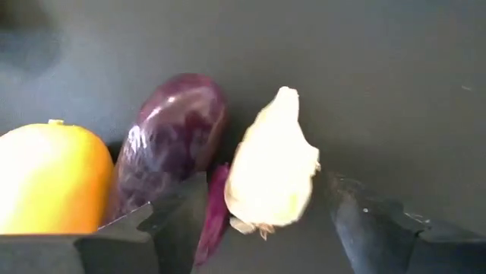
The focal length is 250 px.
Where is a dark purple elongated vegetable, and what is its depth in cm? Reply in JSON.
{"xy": [171, 141], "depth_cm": 10.1}
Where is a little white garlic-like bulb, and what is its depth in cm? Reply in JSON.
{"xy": [274, 164], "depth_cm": 9.8}
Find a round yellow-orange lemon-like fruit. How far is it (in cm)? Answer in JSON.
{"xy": [49, 179], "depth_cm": 10.9}
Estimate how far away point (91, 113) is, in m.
0.152
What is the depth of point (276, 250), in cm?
14.0
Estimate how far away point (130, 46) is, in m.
0.143
